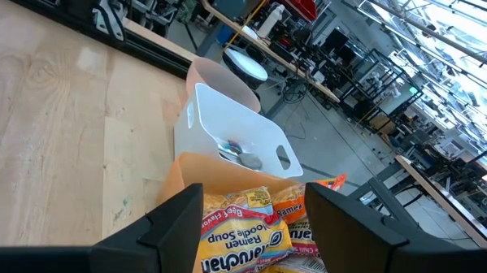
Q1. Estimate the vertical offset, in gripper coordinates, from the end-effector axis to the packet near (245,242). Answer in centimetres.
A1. Down: 12.8 centimetres.

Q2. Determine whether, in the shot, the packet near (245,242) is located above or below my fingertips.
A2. Below.

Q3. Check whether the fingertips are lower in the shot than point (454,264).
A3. No.

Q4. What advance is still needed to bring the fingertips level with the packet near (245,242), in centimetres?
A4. 11.8 centimetres.

